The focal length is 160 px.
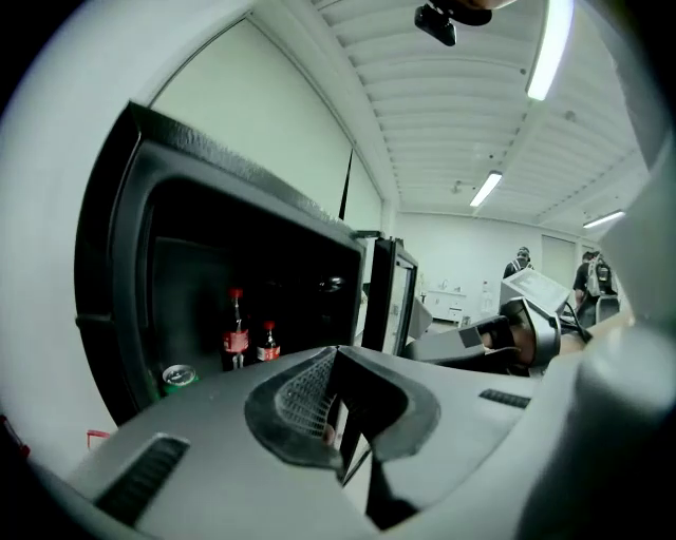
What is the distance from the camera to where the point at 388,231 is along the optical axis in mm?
3199

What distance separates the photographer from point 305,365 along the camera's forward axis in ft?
0.263

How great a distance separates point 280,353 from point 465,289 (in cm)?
403.1

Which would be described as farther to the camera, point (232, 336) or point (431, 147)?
point (431, 147)

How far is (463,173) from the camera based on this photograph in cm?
208.2

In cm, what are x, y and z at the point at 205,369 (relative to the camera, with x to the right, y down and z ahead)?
(-30.1, 22.7, 26.8)

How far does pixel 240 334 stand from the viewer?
26.9 cm

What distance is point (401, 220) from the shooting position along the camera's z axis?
3.759 meters

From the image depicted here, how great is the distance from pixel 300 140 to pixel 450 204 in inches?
150.04

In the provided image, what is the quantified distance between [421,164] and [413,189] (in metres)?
0.871

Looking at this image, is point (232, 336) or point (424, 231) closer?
point (232, 336)

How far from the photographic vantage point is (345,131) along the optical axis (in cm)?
148.3

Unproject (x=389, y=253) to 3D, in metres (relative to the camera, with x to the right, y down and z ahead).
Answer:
(0.101, -0.033, 0.301)

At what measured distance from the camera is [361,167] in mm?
2056

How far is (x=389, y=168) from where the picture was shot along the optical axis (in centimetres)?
242.1

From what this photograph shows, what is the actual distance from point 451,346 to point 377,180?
300.8cm

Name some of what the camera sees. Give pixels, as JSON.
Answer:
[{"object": "can", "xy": [177, 377]}]

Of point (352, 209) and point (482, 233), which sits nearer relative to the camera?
point (352, 209)
